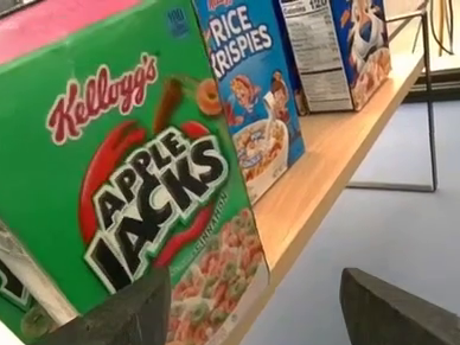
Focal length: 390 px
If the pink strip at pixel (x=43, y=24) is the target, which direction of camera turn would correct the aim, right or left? left
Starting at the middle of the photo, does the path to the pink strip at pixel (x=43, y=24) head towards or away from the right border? away from
